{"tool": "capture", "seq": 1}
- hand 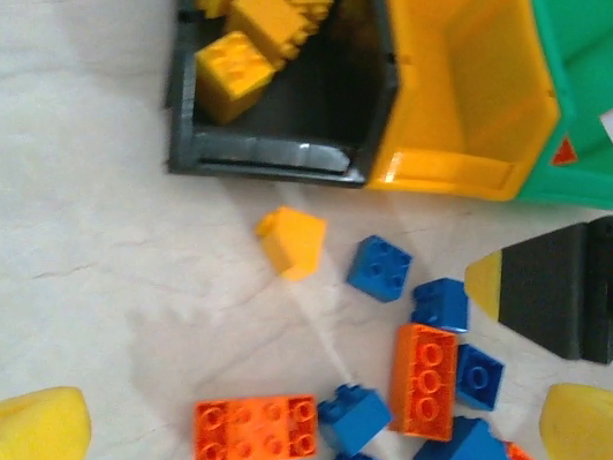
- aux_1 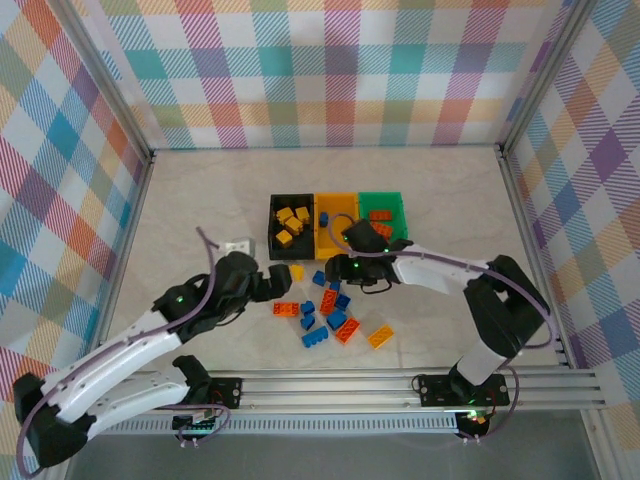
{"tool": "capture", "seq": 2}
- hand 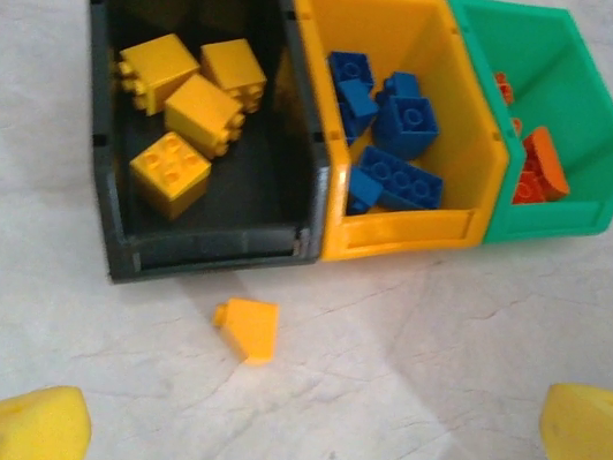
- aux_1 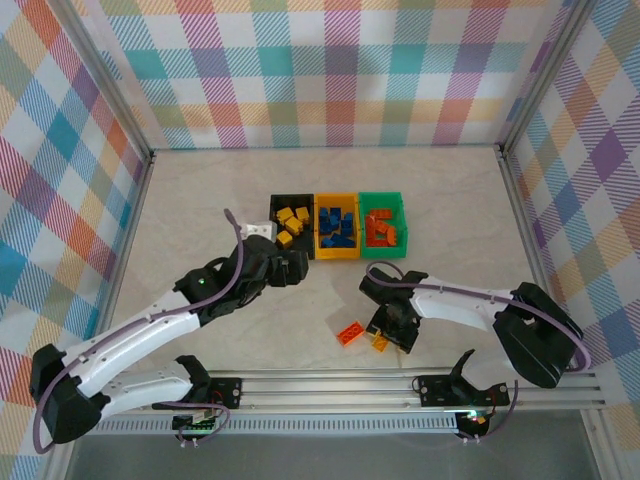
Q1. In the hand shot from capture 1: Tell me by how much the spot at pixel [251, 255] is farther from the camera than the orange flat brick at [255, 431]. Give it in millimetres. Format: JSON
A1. {"answer_mm": 48}

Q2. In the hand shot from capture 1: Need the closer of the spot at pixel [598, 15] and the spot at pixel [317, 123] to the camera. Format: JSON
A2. {"answer": "spot at pixel [317, 123]"}

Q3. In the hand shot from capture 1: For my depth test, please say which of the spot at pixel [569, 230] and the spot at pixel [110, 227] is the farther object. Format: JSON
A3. {"answer": "spot at pixel [110, 227]"}

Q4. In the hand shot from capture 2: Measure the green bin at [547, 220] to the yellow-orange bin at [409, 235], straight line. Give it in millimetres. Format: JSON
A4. {"answer_mm": 116}

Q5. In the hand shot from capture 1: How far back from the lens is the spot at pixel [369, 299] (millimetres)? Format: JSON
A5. {"answer_mm": 292}

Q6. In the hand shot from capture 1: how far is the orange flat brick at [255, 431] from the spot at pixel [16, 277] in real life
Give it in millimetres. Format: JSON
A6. {"answer_mm": 142}

